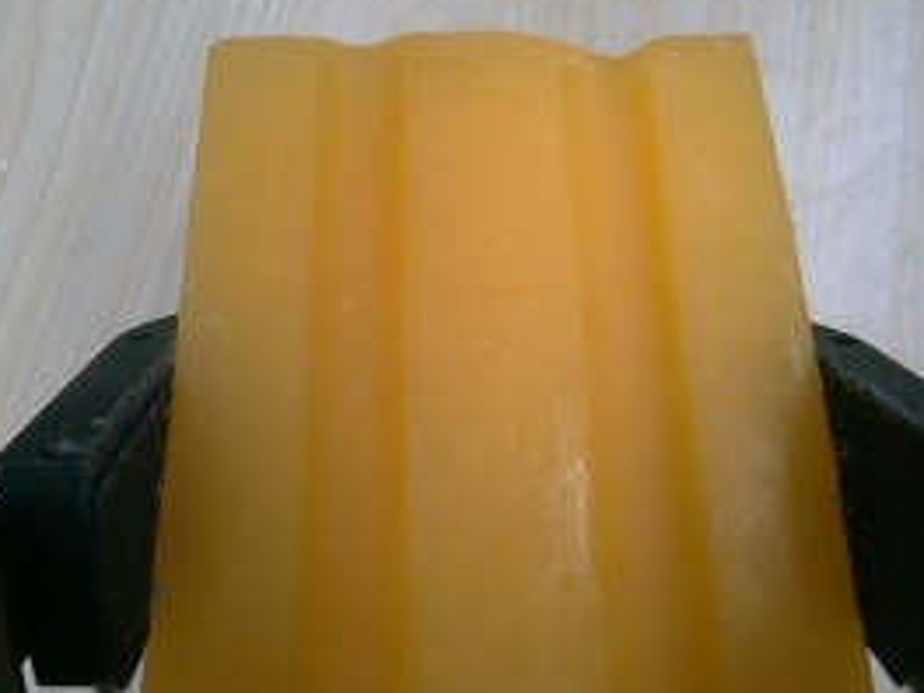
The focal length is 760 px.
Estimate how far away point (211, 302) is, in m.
0.08
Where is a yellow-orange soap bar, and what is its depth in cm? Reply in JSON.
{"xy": [502, 537], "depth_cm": 7.4}
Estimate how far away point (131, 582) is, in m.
0.07
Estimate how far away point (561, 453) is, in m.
0.08
